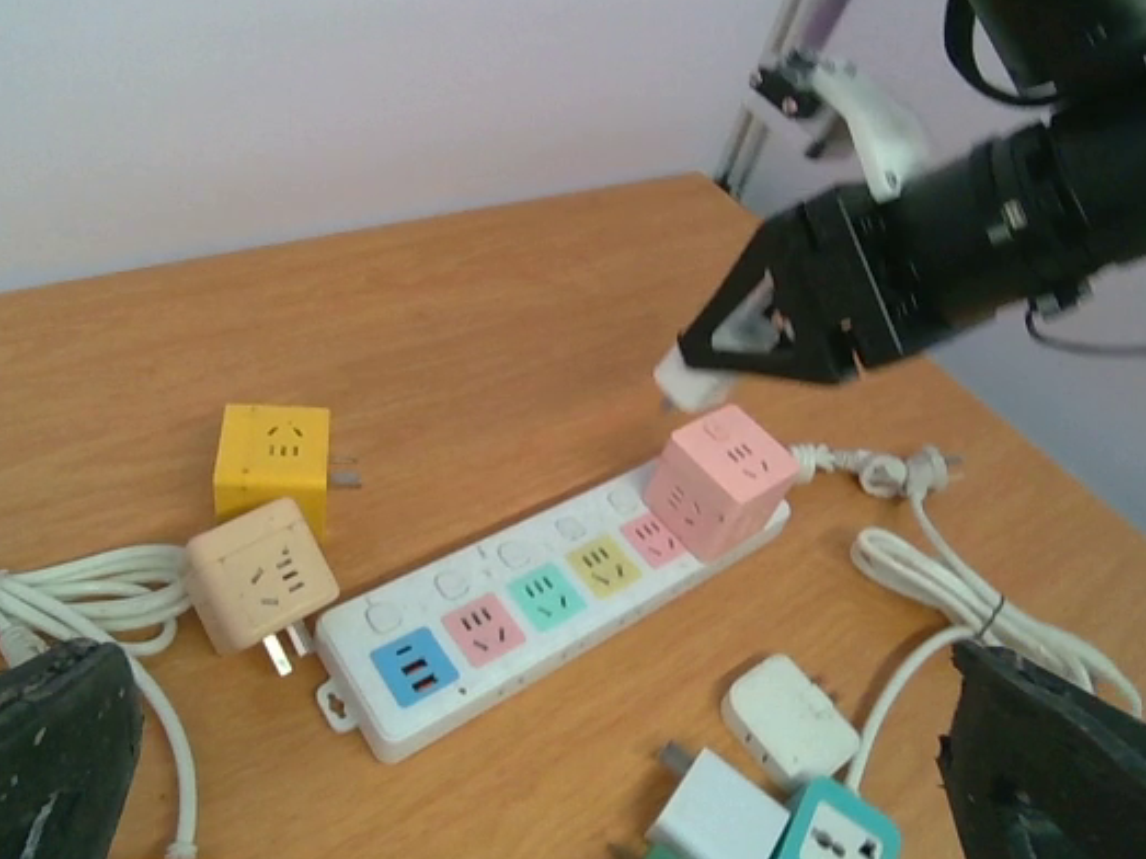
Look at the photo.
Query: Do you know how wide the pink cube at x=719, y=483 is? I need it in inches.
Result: about 3.2 inches
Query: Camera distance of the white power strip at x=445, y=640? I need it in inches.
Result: about 17.2 inches
